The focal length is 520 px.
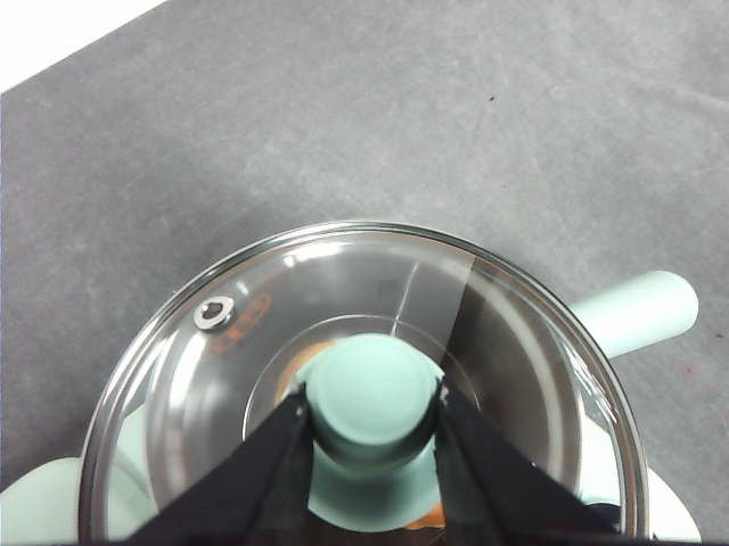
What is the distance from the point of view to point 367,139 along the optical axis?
41.6cm

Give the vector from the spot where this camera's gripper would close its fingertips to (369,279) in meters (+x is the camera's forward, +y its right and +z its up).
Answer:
(0.065, -0.002, 0.028)

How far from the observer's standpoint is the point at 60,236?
36.8 centimetres

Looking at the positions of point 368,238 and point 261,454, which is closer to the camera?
point 261,454

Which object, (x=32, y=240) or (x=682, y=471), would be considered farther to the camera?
(x=32, y=240)

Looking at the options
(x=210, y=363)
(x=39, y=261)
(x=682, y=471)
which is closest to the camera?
(x=210, y=363)

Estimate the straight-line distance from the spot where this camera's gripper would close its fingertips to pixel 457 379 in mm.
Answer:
77

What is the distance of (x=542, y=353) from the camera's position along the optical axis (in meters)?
0.176

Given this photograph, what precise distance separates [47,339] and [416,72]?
0.348 m

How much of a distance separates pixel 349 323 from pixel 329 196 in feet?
0.713

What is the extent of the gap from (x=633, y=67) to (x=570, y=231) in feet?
0.621

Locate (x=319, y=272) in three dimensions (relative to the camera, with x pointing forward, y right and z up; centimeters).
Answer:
(18.4, -1.9, 0.0)

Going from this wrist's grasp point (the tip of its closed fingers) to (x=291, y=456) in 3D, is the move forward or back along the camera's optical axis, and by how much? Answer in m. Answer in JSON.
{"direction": "back", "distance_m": 0.028}

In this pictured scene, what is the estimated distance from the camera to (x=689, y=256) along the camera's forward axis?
383mm

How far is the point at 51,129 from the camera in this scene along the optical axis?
1.338ft

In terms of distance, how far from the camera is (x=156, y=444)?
153 millimetres

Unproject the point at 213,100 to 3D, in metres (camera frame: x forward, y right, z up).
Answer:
(0.426, -0.131, 0.142)

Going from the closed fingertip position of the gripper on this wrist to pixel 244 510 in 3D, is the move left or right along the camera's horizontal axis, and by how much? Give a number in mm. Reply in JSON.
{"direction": "left", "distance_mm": 20}

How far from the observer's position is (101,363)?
330 millimetres

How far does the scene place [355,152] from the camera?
410 millimetres

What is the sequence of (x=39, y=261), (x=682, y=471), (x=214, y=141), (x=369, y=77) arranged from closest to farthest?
1. (x=682, y=471)
2. (x=39, y=261)
3. (x=214, y=141)
4. (x=369, y=77)

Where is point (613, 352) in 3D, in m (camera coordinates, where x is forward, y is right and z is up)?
(0.234, 0.108, -0.035)

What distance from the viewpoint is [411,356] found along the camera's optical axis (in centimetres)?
11.7

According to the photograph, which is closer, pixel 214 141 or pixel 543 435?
pixel 543 435

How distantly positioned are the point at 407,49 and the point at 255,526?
0.452 meters

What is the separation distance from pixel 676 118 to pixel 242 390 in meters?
0.436

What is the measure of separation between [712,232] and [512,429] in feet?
1.019
